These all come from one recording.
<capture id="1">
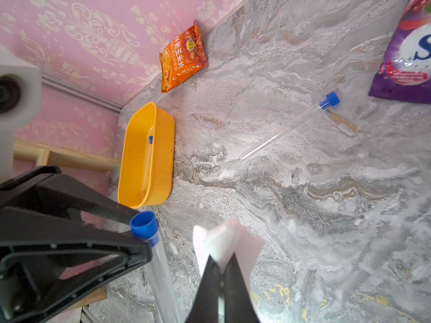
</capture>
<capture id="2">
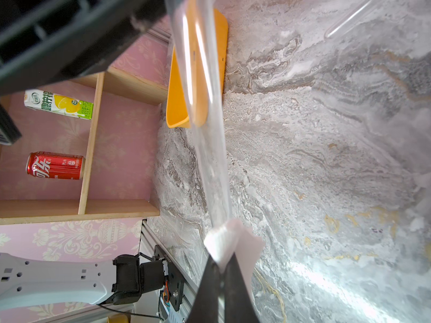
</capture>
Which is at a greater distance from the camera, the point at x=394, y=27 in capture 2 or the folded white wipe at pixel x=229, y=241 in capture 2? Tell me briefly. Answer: I'd go with the point at x=394, y=27 in capture 2.
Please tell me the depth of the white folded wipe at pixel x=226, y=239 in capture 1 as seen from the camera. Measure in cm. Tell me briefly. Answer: Roughly 8.3cm.
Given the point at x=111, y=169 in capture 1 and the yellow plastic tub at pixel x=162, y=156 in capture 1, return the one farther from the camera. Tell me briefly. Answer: I think the point at x=111, y=169 in capture 1.
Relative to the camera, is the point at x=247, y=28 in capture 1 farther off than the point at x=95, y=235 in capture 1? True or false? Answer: true
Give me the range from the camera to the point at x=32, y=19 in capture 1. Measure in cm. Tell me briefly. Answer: 47.2cm.
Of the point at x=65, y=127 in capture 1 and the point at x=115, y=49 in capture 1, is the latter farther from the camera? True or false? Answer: false
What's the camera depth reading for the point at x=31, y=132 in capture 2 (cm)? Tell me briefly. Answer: Maybe 56.8cm.
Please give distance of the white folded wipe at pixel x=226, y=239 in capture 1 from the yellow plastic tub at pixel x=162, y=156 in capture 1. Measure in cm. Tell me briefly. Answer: 36.4cm or so.
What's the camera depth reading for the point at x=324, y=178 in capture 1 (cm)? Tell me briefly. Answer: I'd estimate 22.5cm.
